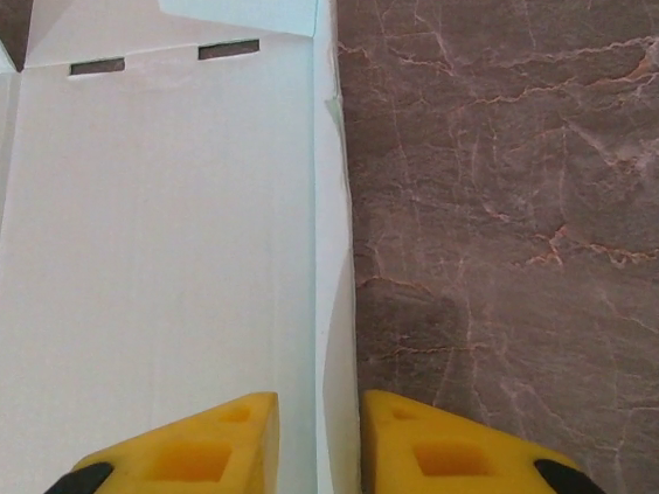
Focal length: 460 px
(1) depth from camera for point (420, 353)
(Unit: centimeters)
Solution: The camera sees point (420, 353) at a depth of 11.4 cm.
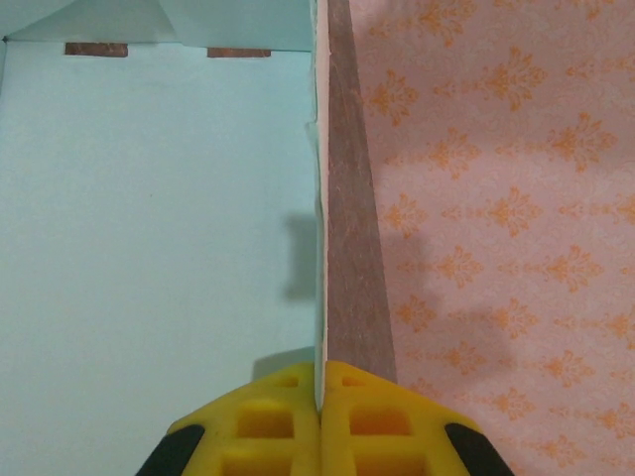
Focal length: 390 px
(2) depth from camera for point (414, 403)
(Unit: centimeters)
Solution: The camera sees point (414, 403) at a depth of 7.1 cm.
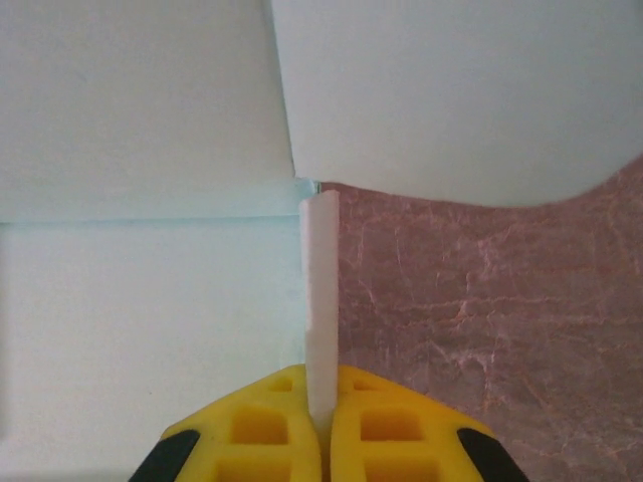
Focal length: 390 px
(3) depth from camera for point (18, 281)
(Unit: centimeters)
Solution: The camera sees point (18, 281) at a depth of 12.0 cm.
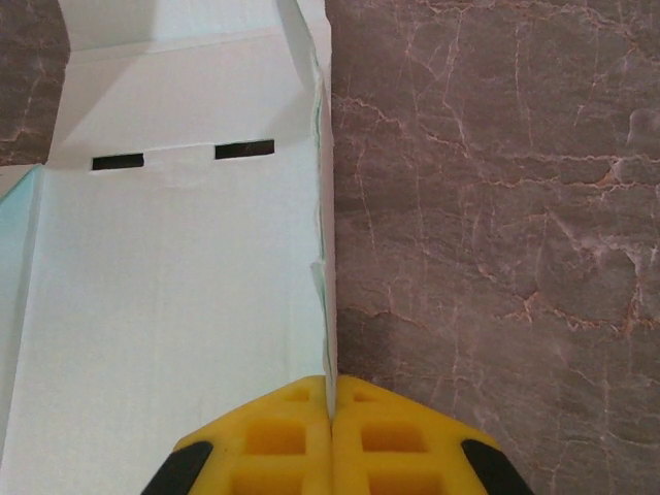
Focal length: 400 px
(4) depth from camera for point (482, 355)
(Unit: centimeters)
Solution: The camera sees point (482, 355) at a depth of 12.4 cm.
